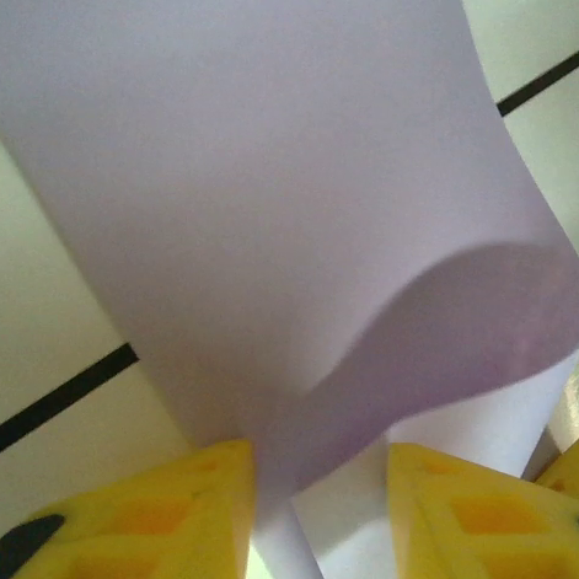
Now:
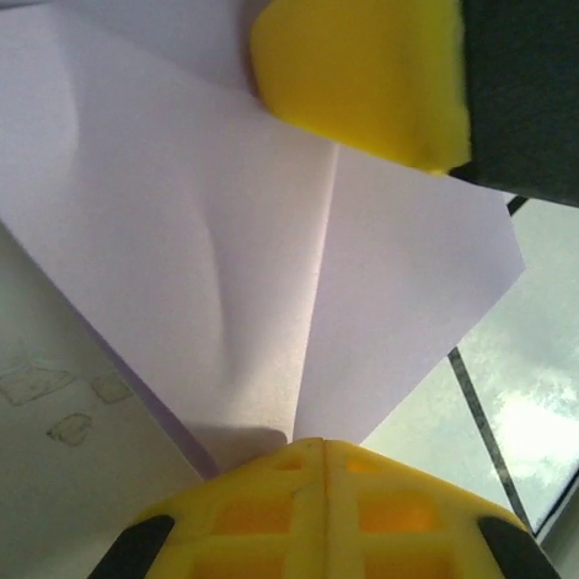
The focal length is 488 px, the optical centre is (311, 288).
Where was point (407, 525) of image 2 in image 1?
on the gripper
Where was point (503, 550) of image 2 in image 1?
on the gripper
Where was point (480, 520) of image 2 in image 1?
on the gripper
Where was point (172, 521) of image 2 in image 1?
on the gripper
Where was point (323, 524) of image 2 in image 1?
on the gripper
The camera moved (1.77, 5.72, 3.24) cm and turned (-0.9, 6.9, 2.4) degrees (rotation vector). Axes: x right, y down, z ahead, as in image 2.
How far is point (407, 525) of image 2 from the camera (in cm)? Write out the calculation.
Same point in image 1: it moves with the camera, so can't triangulate
Depth by eye ≈ 7.3 cm
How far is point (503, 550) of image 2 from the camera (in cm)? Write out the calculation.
Same point in image 1: it moves with the camera, so can't triangulate
Depth by eye ≈ 5.7 cm
